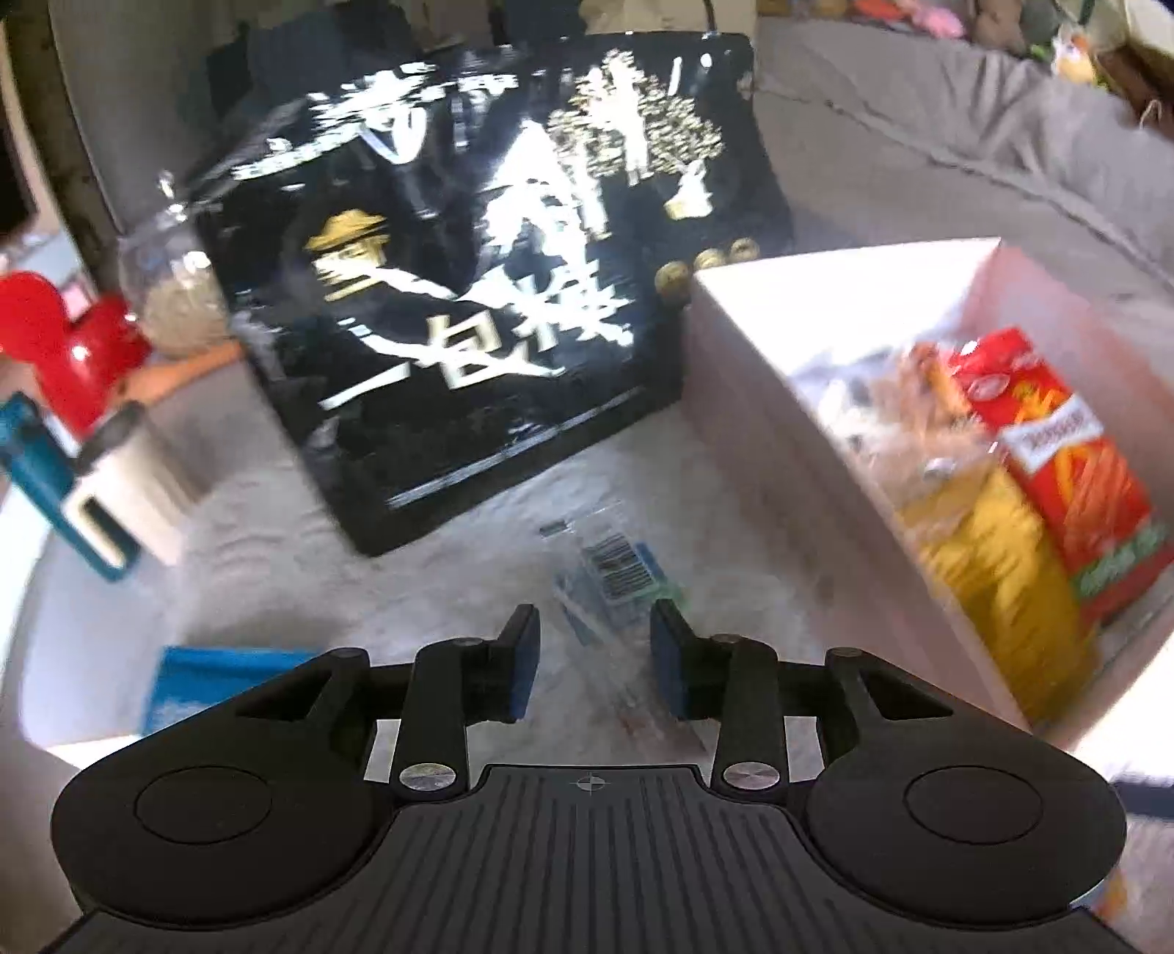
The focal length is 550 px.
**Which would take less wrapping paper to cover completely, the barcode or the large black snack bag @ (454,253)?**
The barcode.

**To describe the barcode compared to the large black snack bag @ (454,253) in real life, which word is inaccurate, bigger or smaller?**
Bigger.

